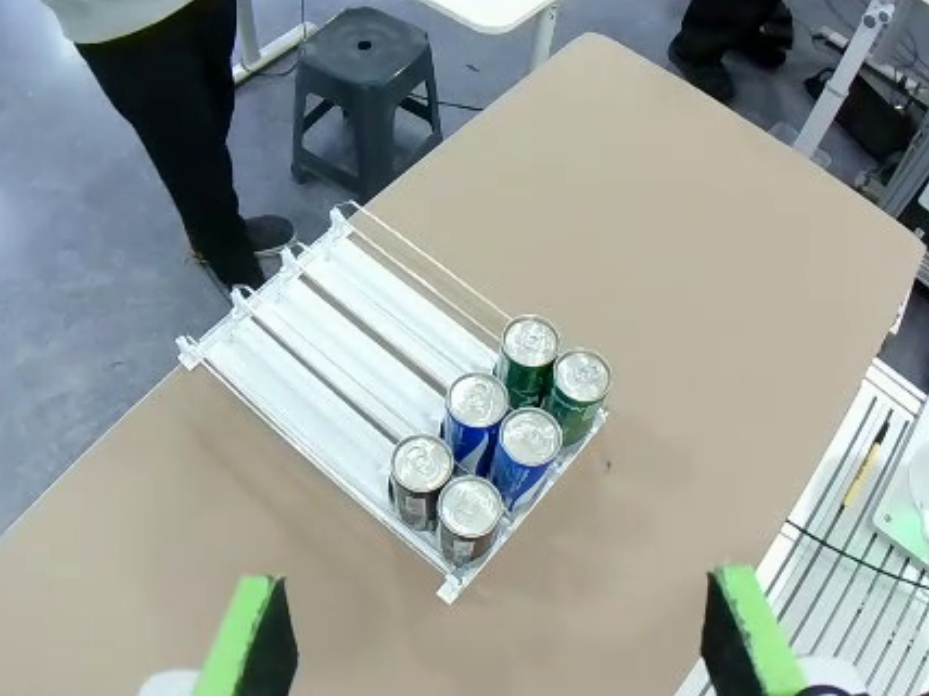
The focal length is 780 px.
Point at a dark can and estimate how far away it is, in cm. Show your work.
Position in the image: (476, 406)
Opposite edges: (446, 413), (497, 429)
Size in pixels = sqrt((497 - 446)^2 + (429 - 413)^2) = 53 px
True size ≈ 4.5 cm
Distance from the camera = focal length * true size / size in pixels = 780 * 4.5 / 53 = 66.2 cm
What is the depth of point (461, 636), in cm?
68.3
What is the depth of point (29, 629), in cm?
62.2
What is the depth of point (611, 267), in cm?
90.3
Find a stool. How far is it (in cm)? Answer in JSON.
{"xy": [363, 63], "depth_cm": 170.1}
